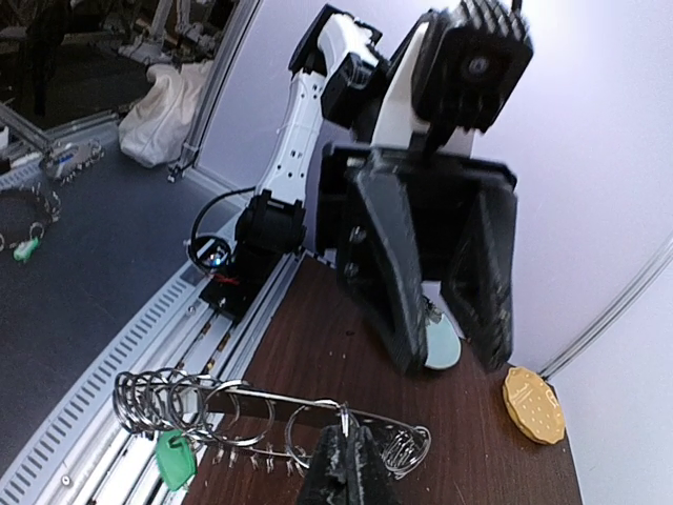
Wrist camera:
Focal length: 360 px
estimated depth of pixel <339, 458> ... 7.4 cm
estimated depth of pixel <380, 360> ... 55.5 cm
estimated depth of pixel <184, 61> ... 101.9 cm
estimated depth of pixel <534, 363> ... 81.1 cm
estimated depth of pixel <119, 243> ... 45.9 cm
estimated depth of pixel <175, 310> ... 43.1 cm
